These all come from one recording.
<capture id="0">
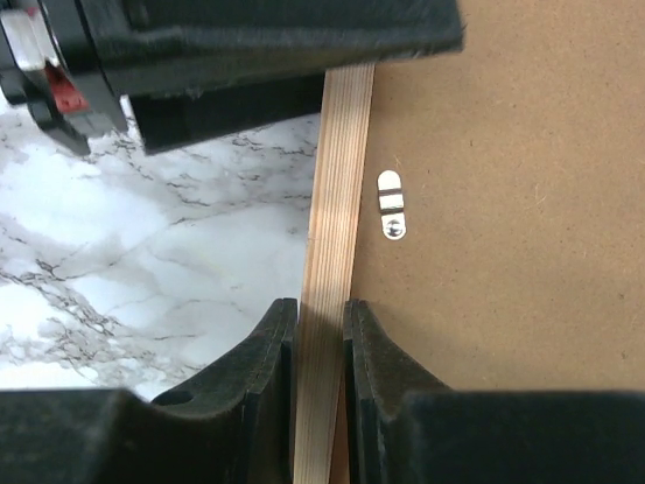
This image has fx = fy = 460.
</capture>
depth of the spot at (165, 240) 26.4 centimeters.
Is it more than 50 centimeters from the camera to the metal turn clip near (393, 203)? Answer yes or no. No.
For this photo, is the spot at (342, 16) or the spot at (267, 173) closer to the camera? The spot at (342, 16).
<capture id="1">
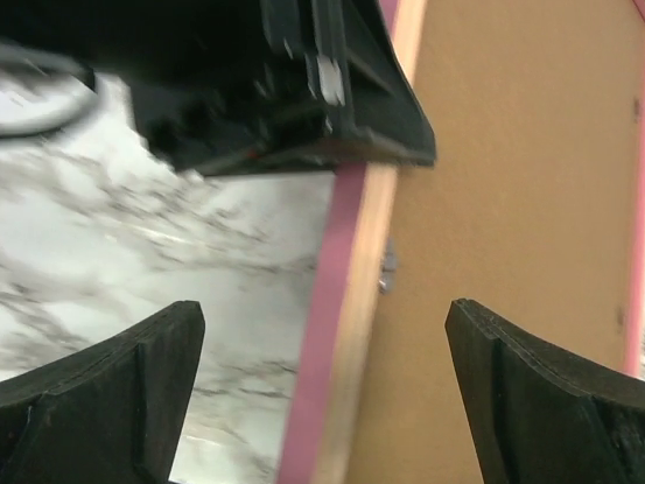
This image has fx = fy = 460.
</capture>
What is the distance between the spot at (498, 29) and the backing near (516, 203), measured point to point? 9.6 centimeters.
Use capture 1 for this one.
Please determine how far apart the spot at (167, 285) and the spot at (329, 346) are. 23.5 centimeters.
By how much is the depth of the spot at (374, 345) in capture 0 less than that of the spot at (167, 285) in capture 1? 25.7 centimeters.
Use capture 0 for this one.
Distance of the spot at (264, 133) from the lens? 24.8 centimeters.
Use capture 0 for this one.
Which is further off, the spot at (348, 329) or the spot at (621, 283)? The spot at (621, 283).
